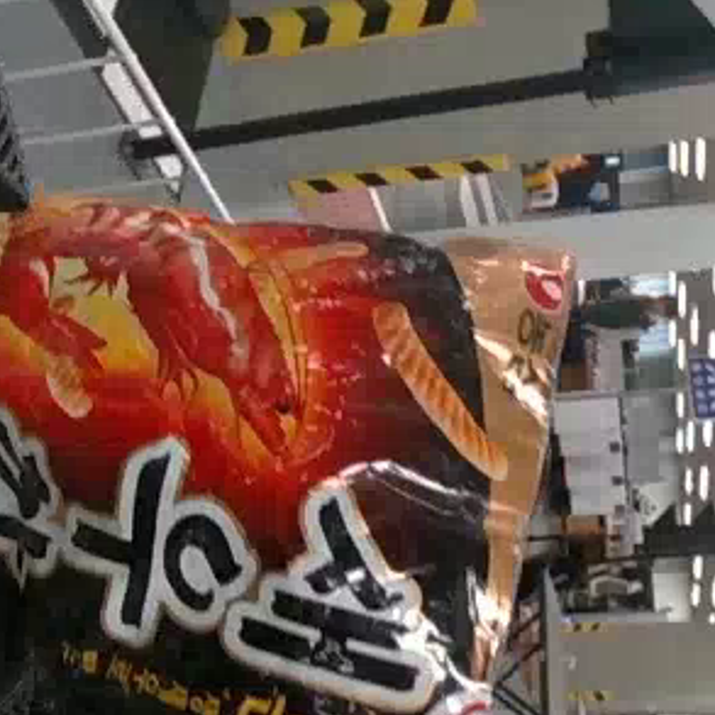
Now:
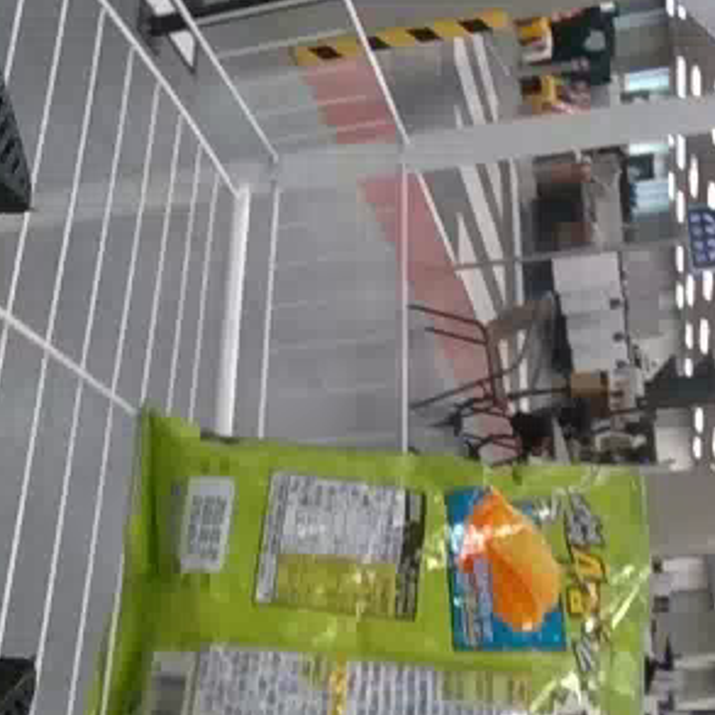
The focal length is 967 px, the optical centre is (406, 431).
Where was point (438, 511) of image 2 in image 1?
out of view
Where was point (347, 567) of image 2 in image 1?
out of view
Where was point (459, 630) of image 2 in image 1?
out of view
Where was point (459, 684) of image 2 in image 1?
out of view
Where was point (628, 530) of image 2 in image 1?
out of view
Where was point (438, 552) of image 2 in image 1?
out of view
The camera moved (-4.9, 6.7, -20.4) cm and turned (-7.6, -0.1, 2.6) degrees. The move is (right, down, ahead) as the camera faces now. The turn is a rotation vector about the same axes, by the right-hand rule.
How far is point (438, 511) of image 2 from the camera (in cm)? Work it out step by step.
In image 1: out of view, so can't triangulate
Depth by eye ≈ 40.0 cm
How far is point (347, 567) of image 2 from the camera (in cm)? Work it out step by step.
In image 1: out of view, so can't triangulate
Depth by eye ≈ 38.3 cm
